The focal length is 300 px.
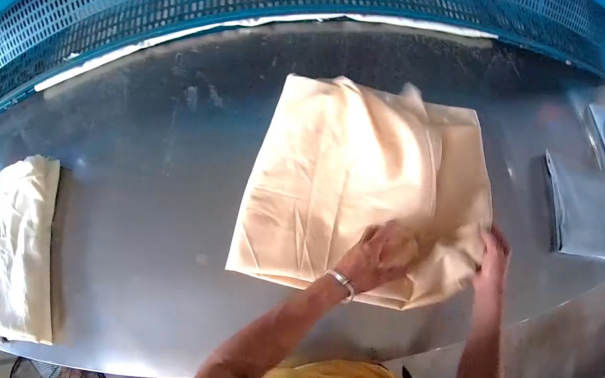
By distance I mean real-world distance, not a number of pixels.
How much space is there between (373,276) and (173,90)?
0.609 metres

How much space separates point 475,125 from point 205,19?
0.726 meters

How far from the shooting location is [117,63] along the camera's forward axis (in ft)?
2.302

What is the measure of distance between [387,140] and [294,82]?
0.221 meters

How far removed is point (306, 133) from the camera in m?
0.528

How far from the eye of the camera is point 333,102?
1.670 feet

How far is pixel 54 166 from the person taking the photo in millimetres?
563

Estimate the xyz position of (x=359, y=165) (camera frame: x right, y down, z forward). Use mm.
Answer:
(99, -41, 520)

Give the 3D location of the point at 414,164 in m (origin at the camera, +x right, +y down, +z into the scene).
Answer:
(0.198, -0.047, 0.507)

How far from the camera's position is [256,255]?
494 mm

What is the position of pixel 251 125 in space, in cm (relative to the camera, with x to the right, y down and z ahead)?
(-10.5, -13.3, 61.6)

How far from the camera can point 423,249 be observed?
50.5 cm

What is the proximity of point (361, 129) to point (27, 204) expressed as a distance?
0.756 m

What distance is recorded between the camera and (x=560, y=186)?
58.3cm

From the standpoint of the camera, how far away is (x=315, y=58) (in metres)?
0.693

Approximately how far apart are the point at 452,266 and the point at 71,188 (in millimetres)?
813

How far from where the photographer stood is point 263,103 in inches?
25.22
